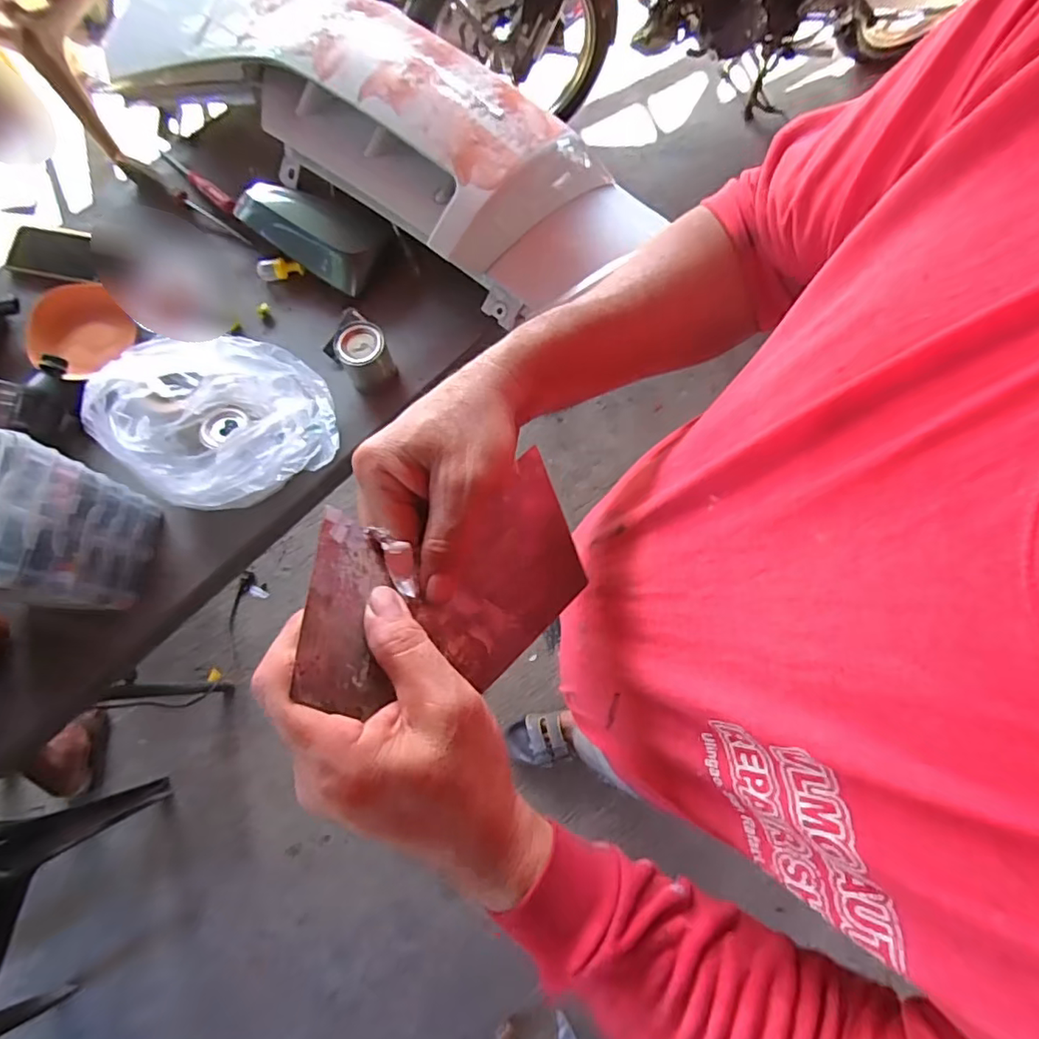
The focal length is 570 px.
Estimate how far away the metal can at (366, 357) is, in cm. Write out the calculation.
Edges: (349, 325), (381, 388)
Actual span ≈ 9.8 cm
Span in pixels = √((381 - 349)² + (388 - 325)²) = 71 px
Depth = focal length · actual span / span in pixels = 570 · 9.8 / 71 = 78.7 cm
